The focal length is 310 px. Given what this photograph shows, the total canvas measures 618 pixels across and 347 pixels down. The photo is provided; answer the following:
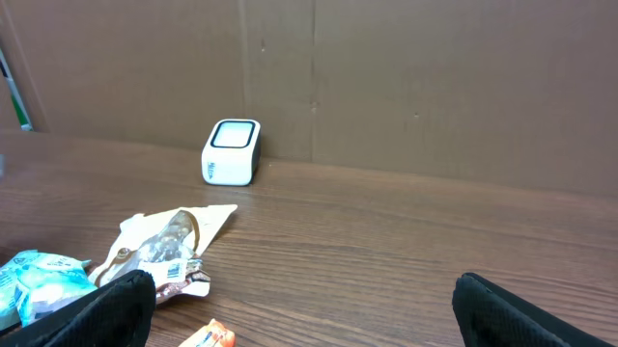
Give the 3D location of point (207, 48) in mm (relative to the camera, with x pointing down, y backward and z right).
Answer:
(-249, -628, -199)

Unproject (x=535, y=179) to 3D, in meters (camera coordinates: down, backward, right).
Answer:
(0.014, -0.562, 0.415)

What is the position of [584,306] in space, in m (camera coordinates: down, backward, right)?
(0.142, -0.326, 0.292)

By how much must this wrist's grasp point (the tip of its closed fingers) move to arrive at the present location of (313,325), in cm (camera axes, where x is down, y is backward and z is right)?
(11.4, -20.7, 0.7)

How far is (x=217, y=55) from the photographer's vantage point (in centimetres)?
62.8

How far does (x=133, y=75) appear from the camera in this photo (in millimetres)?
701

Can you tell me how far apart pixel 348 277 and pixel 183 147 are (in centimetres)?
53.3

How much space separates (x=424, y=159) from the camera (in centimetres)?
60.1

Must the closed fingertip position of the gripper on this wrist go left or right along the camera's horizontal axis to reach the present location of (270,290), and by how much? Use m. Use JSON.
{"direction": "left", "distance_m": 0.038}

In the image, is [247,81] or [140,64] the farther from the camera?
[140,64]

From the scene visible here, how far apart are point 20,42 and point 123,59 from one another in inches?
11.47

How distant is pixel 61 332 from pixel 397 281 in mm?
344

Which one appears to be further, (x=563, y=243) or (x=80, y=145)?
(x=80, y=145)

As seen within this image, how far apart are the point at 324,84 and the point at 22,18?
2.381 ft

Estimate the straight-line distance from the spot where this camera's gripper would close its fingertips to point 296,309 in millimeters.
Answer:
247

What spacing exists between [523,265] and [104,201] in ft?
2.01

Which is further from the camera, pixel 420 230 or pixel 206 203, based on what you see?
pixel 206 203

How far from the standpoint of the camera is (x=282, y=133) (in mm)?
660

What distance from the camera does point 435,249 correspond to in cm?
40.8

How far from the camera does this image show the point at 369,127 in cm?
60.5

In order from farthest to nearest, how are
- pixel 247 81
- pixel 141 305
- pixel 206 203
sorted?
pixel 247 81 → pixel 206 203 → pixel 141 305

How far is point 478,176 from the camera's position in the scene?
58.7 cm

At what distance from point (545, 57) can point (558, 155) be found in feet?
0.56

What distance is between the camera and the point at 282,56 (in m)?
0.59

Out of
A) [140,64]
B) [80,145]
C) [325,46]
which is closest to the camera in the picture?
[325,46]

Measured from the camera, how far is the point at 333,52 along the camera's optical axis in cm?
56.5

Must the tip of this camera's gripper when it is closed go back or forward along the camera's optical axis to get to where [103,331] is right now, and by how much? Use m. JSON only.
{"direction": "back", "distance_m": 0.022}
